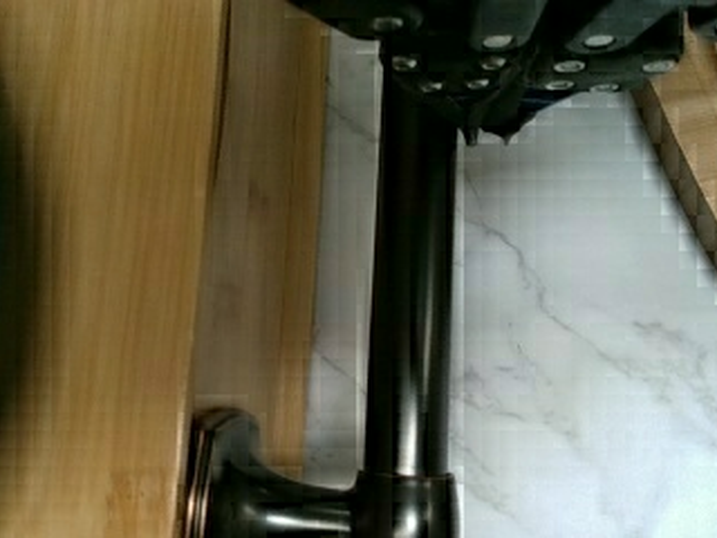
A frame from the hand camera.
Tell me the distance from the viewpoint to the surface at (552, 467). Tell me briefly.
About 23.7 centimeters.

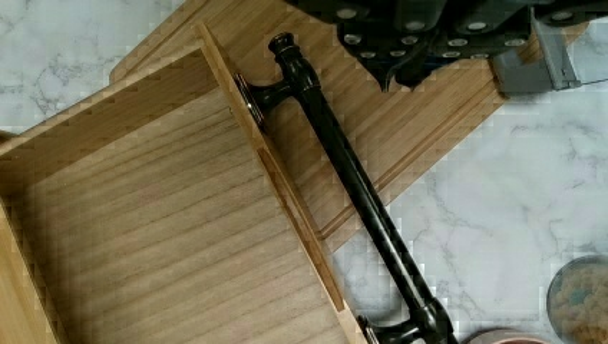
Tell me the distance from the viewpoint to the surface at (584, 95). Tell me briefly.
About 42.8 centimeters.

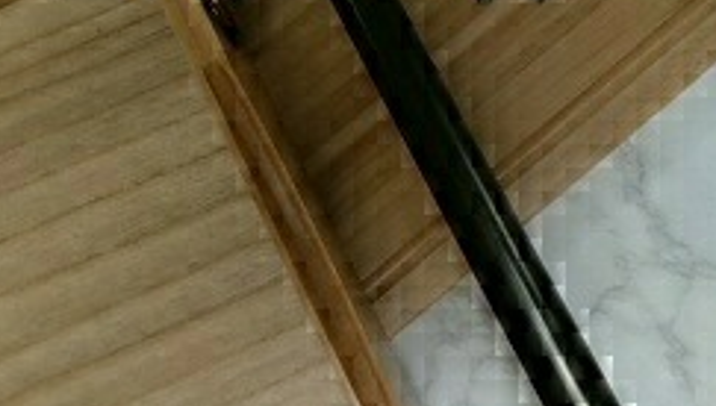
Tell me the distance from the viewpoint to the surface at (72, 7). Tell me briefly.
About 37.8 centimeters.

